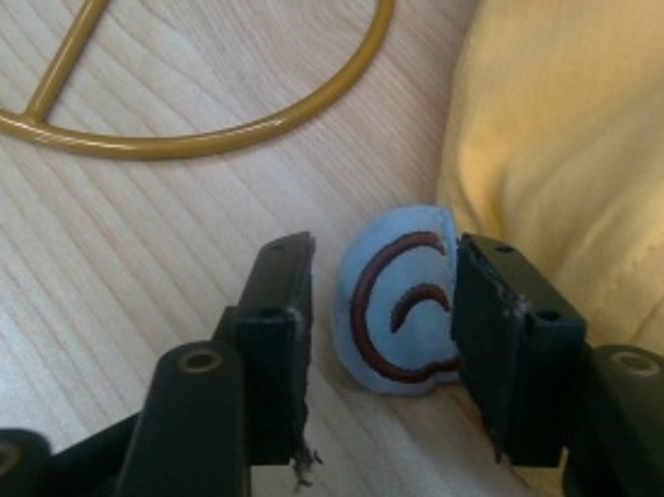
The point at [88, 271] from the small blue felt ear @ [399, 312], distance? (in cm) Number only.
7.4
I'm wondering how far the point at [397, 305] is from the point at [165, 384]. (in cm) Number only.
6.6
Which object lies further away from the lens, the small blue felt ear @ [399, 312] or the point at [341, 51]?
point at [341, 51]
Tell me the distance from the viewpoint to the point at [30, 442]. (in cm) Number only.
5.7
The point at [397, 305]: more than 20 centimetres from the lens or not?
No.
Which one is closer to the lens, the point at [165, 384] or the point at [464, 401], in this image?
point at [165, 384]
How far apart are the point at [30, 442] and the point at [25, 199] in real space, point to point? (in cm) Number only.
8.8
